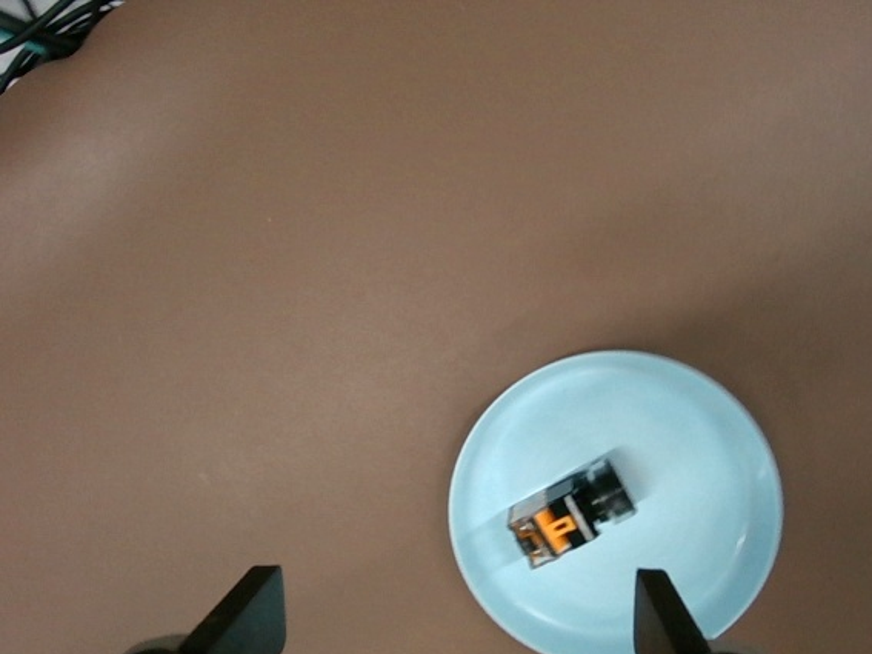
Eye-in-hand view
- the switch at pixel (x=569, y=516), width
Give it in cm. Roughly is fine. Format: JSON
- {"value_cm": 4}
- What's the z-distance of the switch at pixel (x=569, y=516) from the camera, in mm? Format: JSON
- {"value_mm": 319}
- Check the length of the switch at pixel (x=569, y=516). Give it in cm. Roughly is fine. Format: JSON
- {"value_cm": 7}
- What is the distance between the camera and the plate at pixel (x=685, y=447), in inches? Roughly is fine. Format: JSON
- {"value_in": 13}
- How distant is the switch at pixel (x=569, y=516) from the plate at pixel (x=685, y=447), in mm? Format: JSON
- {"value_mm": 79}
